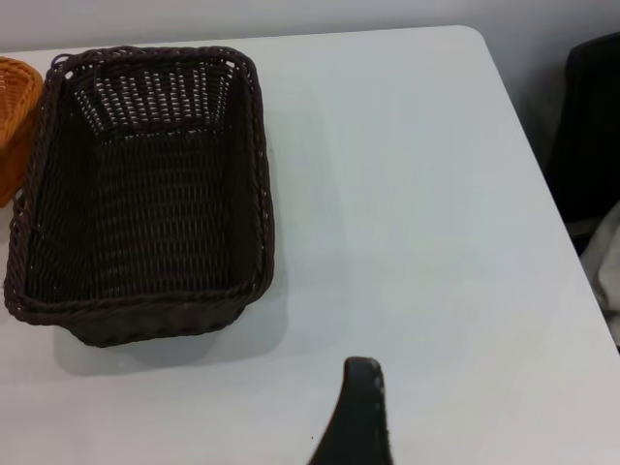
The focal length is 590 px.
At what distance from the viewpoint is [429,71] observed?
2.307 feet

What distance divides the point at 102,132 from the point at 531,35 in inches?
23.26

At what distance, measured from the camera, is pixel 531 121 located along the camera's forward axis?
0.973 m

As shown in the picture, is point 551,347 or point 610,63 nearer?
point 551,347

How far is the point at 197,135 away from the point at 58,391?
29.4cm

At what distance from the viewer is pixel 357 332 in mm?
512

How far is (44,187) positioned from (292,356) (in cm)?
24.7

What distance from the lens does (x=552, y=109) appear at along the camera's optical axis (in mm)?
957

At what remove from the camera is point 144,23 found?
0.758 metres

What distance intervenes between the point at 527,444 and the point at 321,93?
0.425 m

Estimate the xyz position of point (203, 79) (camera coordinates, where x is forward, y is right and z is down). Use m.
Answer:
(0.601, -0.103, -0.160)

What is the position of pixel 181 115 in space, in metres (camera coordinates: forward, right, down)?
(0.633, -0.132, -0.130)

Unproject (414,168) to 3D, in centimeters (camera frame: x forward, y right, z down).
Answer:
(61.8, 11.4, -7.3)

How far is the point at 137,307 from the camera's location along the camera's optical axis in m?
0.421

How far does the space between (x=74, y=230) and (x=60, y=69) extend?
159 millimetres

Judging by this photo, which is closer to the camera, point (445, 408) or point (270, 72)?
point (445, 408)

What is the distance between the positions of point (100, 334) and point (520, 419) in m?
0.337

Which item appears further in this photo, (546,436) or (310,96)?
(310,96)

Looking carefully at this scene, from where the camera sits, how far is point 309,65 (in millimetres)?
712

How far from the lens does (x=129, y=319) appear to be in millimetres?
437

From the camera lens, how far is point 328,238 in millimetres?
568
